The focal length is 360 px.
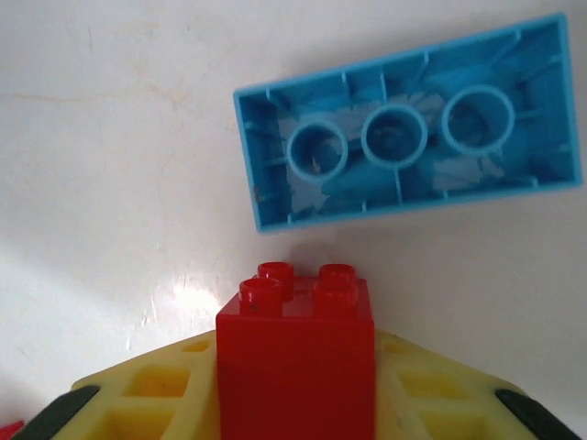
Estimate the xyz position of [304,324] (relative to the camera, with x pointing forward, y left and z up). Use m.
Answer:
(0.071, -0.002, -0.021)

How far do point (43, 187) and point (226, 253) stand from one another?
67mm

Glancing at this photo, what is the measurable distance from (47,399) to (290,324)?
114mm

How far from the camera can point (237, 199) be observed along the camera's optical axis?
105 millimetres

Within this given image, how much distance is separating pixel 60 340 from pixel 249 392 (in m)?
0.089

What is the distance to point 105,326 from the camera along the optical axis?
0.394 ft

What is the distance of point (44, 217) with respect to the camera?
12.0cm

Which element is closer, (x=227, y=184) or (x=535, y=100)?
(x=535, y=100)

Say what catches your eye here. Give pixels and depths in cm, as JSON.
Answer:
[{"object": "red brick", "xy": [295, 357], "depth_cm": 7.2}]

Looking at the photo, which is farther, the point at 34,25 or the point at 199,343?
the point at 34,25

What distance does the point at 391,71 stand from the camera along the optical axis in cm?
7.7

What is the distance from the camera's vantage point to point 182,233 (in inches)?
4.34

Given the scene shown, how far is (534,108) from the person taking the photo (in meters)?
0.075

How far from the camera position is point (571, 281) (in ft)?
0.293

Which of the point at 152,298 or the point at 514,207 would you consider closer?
the point at 514,207

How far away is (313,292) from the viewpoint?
2.99 inches

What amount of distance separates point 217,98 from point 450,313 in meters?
0.088

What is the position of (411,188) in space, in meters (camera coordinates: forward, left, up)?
(0.092, -0.031, 0.008)
